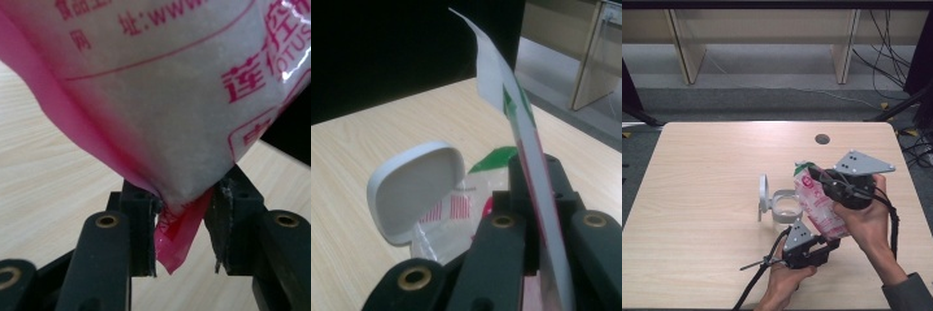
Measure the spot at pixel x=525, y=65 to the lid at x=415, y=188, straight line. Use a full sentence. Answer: Measured in 3D, the distance from the spot at pixel x=525, y=65 to the lid at x=415, y=188 is 2216 mm.
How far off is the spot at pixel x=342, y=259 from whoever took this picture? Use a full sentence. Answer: The spot at pixel x=342, y=259 has a depth from the camera of 331 mm.
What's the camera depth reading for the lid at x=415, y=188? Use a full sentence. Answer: The photo places the lid at x=415, y=188 at a depth of 209 mm.
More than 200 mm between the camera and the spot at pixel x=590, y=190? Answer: Yes
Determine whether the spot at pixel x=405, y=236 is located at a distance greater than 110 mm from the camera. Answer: Yes
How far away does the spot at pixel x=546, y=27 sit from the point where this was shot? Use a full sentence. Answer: The spot at pixel x=546, y=27 has a depth from the camera of 1633 mm.
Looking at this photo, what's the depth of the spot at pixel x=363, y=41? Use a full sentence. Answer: The distance from the camera to the spot at pixel x=363, y=41 is 842 mm.
